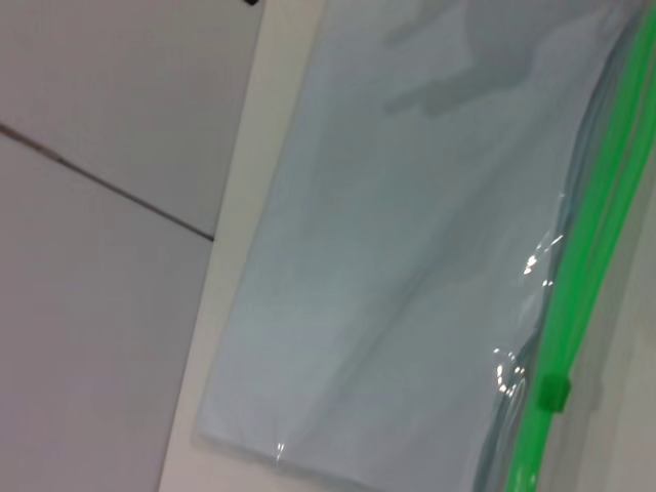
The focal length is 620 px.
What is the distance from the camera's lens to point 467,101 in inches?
14.12

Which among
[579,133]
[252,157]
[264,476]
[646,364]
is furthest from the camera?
[252,157]

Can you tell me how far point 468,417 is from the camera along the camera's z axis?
0.318 metres

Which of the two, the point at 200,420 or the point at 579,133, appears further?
the point at 200,420

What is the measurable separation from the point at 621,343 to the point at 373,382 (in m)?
0.127

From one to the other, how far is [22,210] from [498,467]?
0.930 feet

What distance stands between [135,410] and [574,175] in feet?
0.964

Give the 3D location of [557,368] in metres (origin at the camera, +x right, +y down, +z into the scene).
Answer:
(0.114, 0.058, 0.305)

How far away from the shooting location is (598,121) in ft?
1.053

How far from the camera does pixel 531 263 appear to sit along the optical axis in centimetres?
32.3

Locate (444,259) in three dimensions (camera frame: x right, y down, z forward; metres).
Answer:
(0.067, 0.006, 0.341)

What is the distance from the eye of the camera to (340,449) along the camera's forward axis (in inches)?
13.79

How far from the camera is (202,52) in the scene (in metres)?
0.446

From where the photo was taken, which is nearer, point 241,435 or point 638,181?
point 638,181

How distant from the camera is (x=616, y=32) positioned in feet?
1.065

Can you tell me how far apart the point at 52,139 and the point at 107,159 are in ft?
0.115

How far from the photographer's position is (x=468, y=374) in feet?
1.053

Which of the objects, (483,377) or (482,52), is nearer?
(483,377)

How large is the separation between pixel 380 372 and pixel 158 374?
15.5 centimetres

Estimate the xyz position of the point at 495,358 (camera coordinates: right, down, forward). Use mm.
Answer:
(88, 56, 318)

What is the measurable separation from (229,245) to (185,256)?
0.105ft

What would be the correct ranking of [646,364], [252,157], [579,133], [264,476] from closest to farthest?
1. [646,364]
2. [579,133]
3. [264,476]
4. [252,157]

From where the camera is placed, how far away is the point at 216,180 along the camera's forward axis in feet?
1.492
